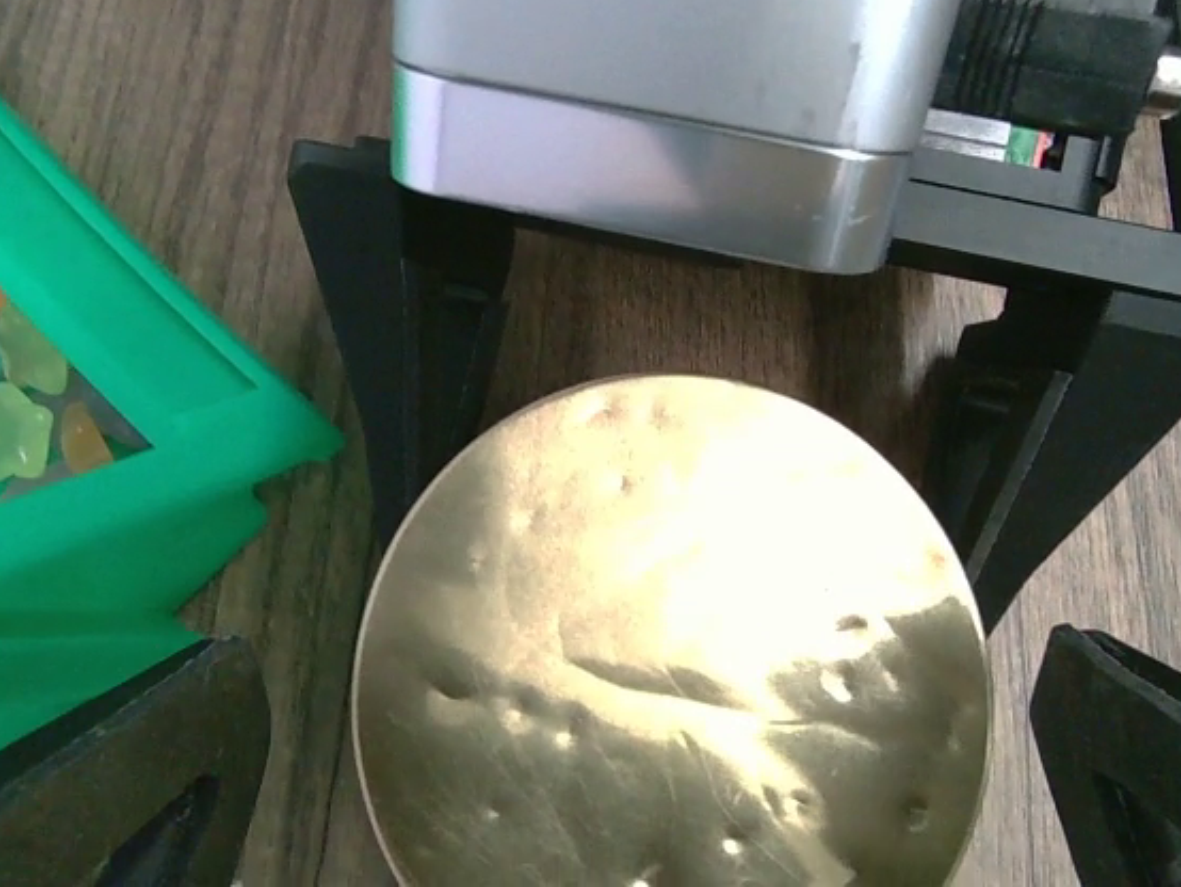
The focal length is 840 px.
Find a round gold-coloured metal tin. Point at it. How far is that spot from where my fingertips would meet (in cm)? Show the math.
Where the fingertips would meet: pixel (651, 687), depth: about 9.5 cm
Round gold-coloured metal tin: pixel (672, 640), depth: about 10.9 cm
Forward = object depth - fingertip depth = 10.9 - 9.5 = 1.4 cm
Right of the fingertips: about 0.3 cm
Down from the fingertips: about -0.1 cm
Straight-line distance = sqrt(forward^2 + right^2 + down^2) = sqrt(1.4^2 + 0.3^2 + (-0.1)^2) = 1.4 cm
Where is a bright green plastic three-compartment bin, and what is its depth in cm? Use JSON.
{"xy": [79, 593], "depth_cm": 13.7}
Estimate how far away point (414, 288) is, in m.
0.127
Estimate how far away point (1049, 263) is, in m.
0.113
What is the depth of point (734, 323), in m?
0.191
